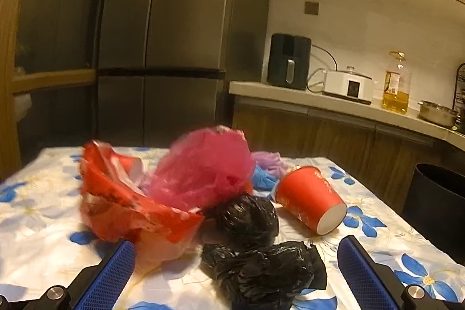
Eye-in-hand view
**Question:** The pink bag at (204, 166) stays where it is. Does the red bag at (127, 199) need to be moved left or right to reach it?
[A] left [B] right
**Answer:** B

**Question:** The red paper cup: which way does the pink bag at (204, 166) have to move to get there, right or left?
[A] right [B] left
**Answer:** A

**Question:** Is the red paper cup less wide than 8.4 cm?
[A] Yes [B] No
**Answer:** A

